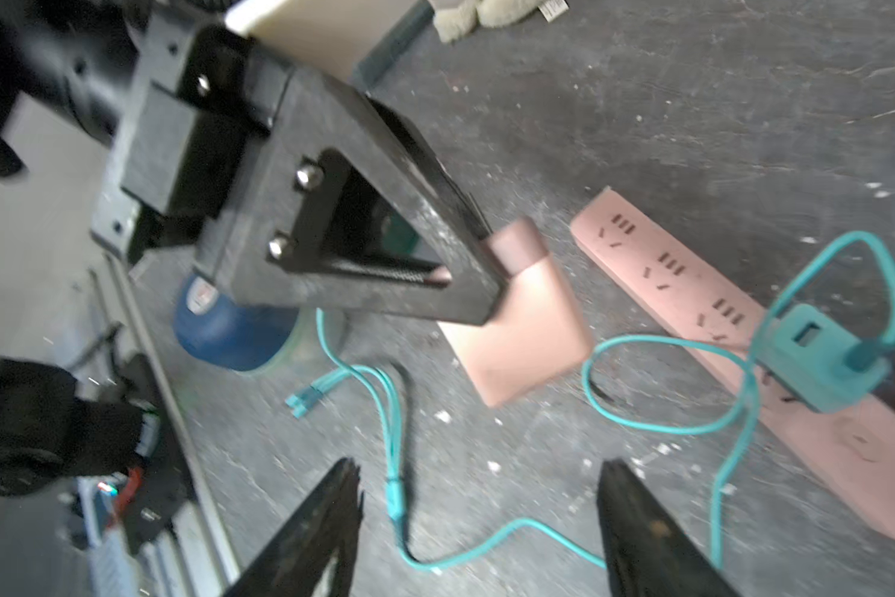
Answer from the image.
From the tips of the fingers, how far is it to the pink power strip?
The gap is 0.222 metres.
